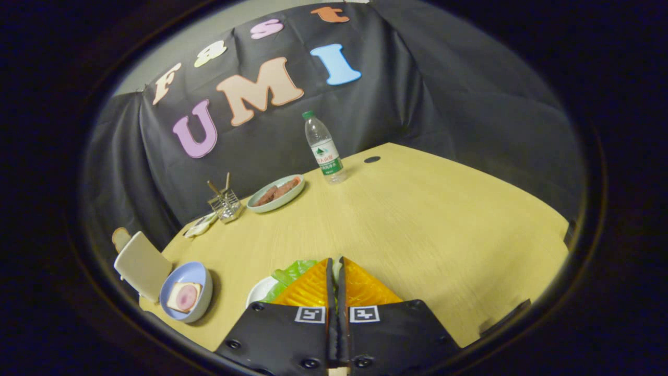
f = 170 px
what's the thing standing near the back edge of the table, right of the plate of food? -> a clear plastic bottle
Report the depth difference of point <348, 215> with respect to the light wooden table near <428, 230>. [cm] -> 11.0 centimeters
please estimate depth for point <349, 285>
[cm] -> 9.8 centimeters
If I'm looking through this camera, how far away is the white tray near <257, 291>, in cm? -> 18.3 centimeters
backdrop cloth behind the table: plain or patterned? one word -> plain
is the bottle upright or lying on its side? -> upright
